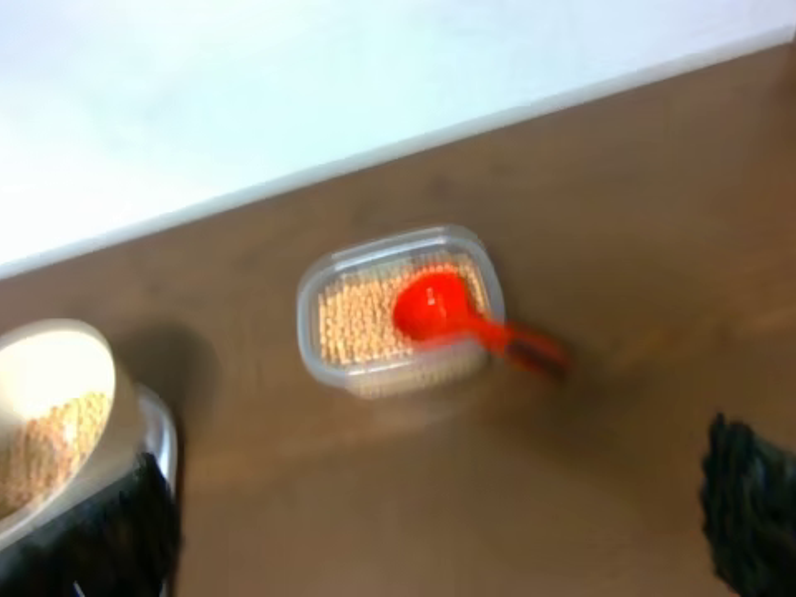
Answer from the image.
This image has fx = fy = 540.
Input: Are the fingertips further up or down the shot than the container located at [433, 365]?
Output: In the shot, the fingertips appear further down.
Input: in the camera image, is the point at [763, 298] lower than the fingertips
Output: No.
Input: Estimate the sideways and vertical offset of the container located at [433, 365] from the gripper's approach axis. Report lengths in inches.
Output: Go 0.3 inches right and 5.4 inches down.
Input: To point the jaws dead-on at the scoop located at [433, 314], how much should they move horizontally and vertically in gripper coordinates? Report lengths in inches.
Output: Move 0.4 inches right and 4.6 inches down.
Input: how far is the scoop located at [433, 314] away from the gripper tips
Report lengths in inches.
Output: Something like 12.9 inches.
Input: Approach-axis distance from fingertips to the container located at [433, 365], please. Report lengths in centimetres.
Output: Around 26.1 centimetres forward.
